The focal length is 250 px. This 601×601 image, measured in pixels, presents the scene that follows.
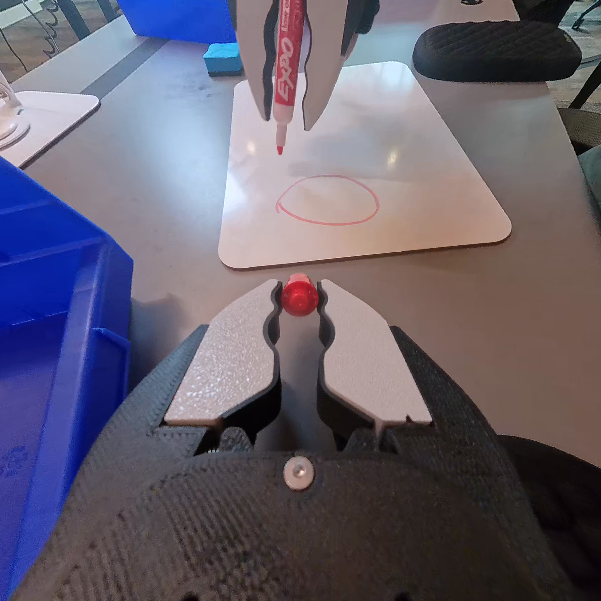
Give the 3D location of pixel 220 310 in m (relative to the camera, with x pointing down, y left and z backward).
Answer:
(0.007, 0.057, -0.180)

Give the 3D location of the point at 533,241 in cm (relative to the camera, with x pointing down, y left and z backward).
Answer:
(-4.4, -17.5, -19.0)

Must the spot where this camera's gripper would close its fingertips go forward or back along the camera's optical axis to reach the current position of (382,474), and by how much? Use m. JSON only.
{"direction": "back", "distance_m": 0.095}

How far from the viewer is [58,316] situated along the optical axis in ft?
0.60

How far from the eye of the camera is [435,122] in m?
0.27

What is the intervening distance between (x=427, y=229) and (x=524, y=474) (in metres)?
0.16

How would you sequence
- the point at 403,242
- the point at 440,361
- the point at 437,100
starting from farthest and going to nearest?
the point at 437,100
the point at 403,242
the point at 440,361

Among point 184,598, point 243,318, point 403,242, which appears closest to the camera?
point 184,598

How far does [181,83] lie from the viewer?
0.36m

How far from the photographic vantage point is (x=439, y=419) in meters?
0.06

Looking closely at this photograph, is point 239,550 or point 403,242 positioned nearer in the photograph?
point 239,550

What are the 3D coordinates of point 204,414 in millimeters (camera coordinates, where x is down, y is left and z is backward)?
(29, 24, -64)

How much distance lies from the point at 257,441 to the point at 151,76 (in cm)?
52.0

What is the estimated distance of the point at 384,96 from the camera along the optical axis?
0.30m

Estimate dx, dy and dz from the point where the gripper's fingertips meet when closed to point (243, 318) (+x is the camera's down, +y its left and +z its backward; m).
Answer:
(0.016, 0.022, 0.046)

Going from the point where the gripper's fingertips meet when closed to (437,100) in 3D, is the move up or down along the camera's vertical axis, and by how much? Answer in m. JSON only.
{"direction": "up", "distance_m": 0.225}

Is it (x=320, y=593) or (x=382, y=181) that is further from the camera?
(x=382, y=181)

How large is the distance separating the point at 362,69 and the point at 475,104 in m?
0.16

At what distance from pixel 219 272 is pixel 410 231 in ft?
0.51

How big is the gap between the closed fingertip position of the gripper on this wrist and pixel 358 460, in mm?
102

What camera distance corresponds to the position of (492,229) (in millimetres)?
197

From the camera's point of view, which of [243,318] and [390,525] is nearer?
[390,525]

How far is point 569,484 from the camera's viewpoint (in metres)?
0.11

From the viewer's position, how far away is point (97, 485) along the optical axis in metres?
0.05

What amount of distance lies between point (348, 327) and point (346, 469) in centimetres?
5.1

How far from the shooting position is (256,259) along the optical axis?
0.652 feet

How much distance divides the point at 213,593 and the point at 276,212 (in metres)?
0.22
